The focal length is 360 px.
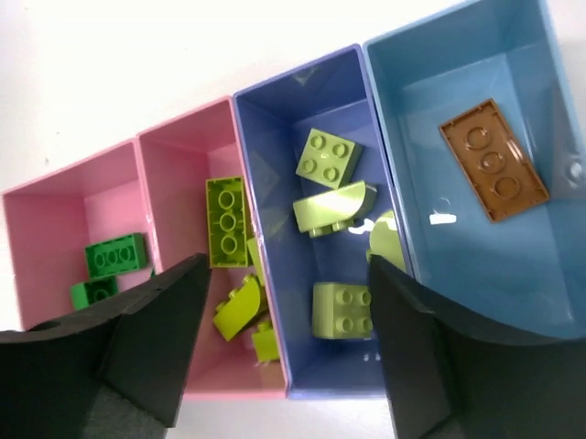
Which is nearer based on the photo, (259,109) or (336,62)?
(336,62)

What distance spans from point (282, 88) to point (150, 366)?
0.509ft

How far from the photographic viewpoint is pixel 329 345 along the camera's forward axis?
0.23 m

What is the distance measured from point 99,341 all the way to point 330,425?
0.23 m

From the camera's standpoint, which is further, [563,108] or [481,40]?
[481,40]

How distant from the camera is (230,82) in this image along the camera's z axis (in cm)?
28.3

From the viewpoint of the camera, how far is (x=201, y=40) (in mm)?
294

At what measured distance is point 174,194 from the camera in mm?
244

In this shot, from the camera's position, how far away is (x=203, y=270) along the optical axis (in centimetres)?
14.0

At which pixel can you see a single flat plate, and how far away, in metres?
(493,160), 0.200 metres

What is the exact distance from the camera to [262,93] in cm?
19.9

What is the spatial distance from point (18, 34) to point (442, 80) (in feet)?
1.47

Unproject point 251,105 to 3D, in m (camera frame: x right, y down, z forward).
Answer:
(-0.029, -0.065, 0.210)

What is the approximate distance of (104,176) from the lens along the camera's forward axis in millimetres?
287

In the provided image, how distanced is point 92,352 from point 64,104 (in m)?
0.38

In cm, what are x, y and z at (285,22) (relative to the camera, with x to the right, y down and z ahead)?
(-1.2, -14.4, 26.4)

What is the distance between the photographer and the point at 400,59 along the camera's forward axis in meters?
0.19
